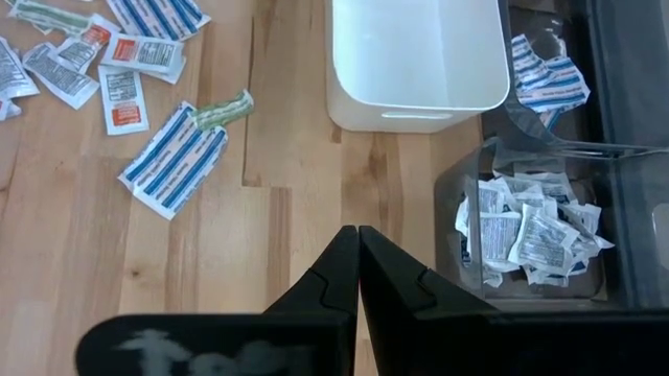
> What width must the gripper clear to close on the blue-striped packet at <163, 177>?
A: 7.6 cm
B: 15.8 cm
A
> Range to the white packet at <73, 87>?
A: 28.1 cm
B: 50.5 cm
A
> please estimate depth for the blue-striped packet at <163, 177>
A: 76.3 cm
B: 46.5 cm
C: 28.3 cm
C
